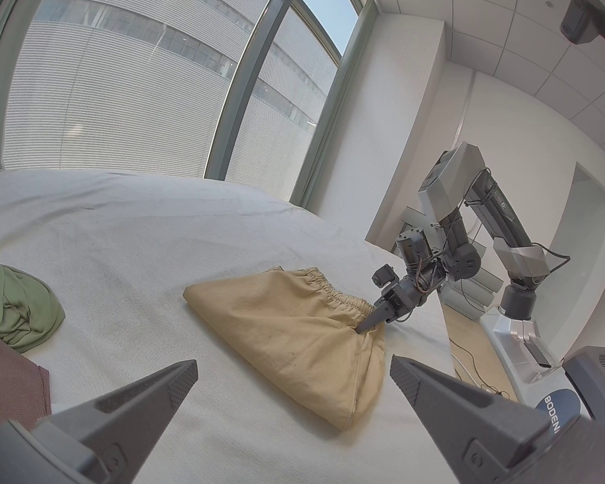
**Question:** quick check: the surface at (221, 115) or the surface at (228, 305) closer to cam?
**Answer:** surface at (228, 305)

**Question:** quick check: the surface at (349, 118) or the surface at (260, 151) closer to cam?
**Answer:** surface at (260, 151)

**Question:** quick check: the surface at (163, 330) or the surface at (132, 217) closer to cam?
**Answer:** surface at (163, 330)

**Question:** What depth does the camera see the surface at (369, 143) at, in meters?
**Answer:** 1.95

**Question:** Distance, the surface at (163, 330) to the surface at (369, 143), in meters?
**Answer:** 2.23

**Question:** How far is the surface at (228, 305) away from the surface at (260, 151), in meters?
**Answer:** 1.68

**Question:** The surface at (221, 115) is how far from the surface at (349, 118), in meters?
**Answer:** 1.32

